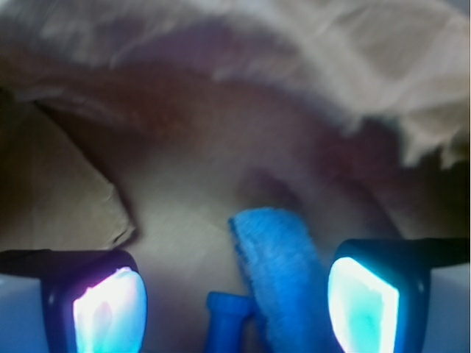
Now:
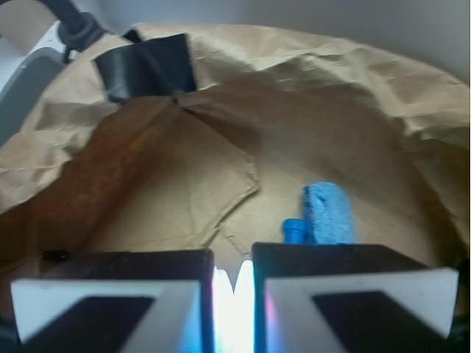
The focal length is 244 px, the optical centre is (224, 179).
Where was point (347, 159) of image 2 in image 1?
[276, 184]
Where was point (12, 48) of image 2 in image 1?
out of view
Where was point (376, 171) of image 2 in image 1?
[319, 204]
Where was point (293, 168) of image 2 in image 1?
[195, 199]
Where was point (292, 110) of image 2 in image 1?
[185, 107]
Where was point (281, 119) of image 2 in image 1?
[174, 121]
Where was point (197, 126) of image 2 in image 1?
[55, 131]
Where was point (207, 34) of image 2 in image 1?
out of view
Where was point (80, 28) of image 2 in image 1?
out of view
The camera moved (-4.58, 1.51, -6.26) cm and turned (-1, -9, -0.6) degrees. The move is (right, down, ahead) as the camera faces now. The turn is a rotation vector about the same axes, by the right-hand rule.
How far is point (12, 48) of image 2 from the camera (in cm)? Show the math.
Match in image 1: out of view, so can't triangulate
Estimated depth ~ 30.6 cm
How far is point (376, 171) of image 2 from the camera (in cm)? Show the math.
Match in image 1: (319, 204)
Lens distortion: too large to triangulate
Estimated depth ~ 16.1 cm
